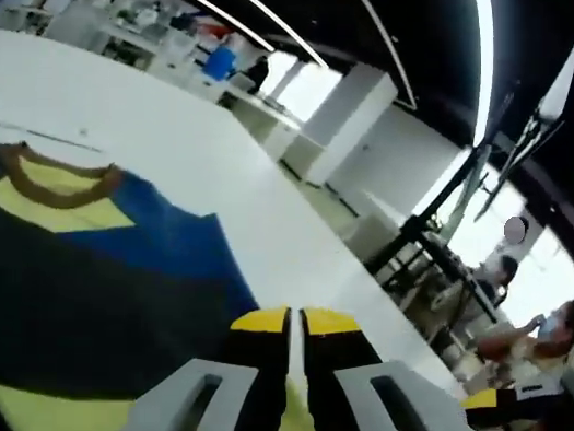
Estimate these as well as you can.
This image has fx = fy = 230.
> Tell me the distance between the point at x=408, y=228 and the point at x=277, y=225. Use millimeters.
Looks like 385 millimeters.
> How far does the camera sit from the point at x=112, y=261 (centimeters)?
I'd say 12.7 centimeters.
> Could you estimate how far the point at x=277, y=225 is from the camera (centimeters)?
Around 35.5 centimeters.
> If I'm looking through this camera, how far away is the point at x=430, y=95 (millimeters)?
Depth: 3232 millimeters.
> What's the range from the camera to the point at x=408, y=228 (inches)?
21.6 inches.
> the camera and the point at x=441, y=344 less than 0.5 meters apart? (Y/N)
N
